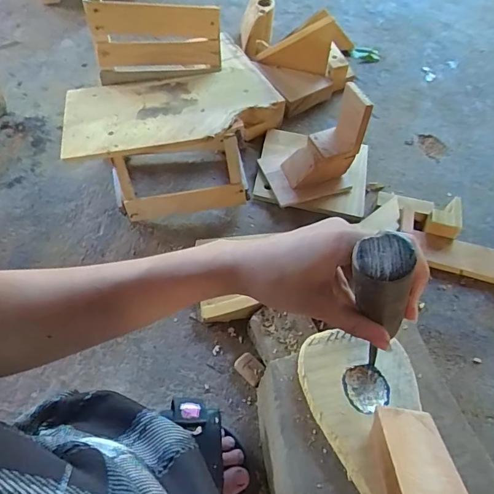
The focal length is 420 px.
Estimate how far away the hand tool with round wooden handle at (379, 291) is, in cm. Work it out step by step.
Edge pixels: (410, 236), (390, 337)
Physical size ≈ 8.4 cm
Size in the image = √((410 - 390)² + (337 - 236)²) = 103 px
Depth = focal length × physical size / size in the image = 420 × 8.4 / 103 = 34.3 cm
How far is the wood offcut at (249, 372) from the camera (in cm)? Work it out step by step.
Edge pixels: (236, 359), (259, 382)
Physical size ≈ 4.7 cm
Size in the image = √((259 - 236)² + (382 - 359)²) = 33 px
Depth = focal length × physical size / size in the image = 420 × 4.7 / 33 = 59.8 cm
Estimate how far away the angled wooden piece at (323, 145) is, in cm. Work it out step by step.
Edge pixels: (366, 96), (292, 188)
Physical size ≈ 21.4 cm
Size in the image = √((366 - 292)² + (188 - 96)²) = 118 px
Depth = focal length × physical size / size in the image = 420 × 21.4 / 118 = 76.2 cm
